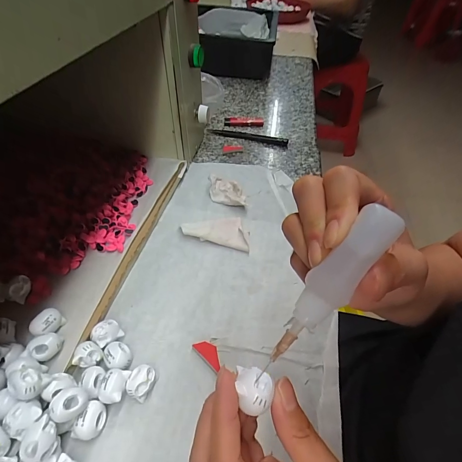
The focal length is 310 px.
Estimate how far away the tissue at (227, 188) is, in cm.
42.9
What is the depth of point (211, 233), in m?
0.39
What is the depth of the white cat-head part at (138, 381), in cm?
26.0
